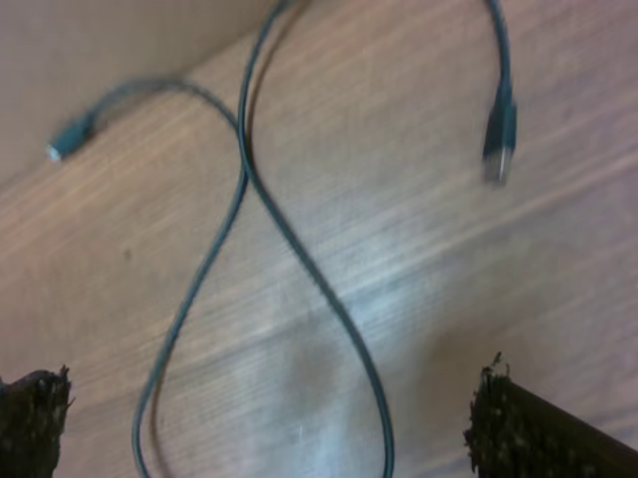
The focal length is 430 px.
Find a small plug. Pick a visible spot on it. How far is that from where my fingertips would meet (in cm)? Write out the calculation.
Where the fingertips would meet: at (273, 395), depth ≈ 9.5 cm
Small plug: at (500, 137), depth ≈ 20.6 cm
Forward = object depth - fingertip depth = 20.6 - 9.5 = 11.1 cm
Right of the fingertips ≈ 10.9 cm
Down from the fingertips ≈ -8.3 cm
Distance = sqrt(forward^2 + right^2 + down^2) = sqrt(11.1^2 + 10.9^2 + (-8.3)^2) = 17.6 cm
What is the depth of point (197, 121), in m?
0.260
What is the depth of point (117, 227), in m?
0.263
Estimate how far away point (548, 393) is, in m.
0.184
